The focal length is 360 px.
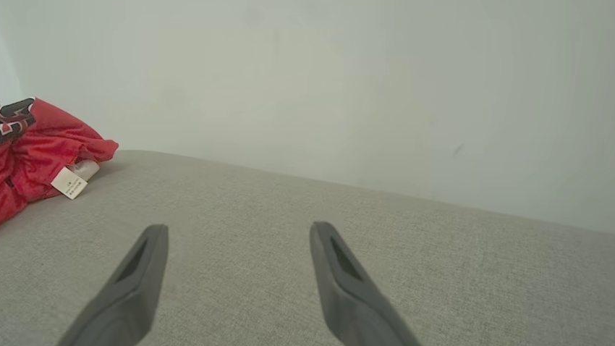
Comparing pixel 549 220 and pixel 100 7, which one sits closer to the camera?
pixel 549 220

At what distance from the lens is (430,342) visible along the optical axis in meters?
0.195

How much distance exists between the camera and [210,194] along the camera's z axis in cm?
35.6

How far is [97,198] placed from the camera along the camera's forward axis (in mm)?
352

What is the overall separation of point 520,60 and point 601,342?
315mm

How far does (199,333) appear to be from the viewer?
0.192 m

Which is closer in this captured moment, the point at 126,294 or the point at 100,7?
the point at 126,294

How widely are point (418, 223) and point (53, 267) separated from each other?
300 millimetres

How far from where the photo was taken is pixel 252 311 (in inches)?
8.23

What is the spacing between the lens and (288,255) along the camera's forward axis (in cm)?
25.9

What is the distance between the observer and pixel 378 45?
18.87 inches

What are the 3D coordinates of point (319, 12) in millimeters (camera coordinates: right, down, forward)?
(13, -213, 494)

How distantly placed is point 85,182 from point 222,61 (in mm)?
316

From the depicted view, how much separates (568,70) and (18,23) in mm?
1106

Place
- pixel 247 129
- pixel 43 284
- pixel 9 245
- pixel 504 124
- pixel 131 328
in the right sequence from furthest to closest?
pixel 247 129
pixel 504 124
pixel 9 245
pixel 43 284
pixel 131 328

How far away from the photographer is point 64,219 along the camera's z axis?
1.025ft

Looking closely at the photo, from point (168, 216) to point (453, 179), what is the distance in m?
0.372

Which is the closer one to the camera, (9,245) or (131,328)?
(131,328)

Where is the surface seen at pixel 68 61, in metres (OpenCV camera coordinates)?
(-0.563, -0.266, 0.770)

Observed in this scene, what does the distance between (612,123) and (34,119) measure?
61.7 cm

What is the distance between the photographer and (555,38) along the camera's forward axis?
40.5 centimetres

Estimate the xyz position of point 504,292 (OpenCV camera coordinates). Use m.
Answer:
(0.121, 0.075, 0.235)

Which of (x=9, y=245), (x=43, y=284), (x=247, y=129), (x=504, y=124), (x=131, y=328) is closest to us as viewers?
(x=131, y=328)
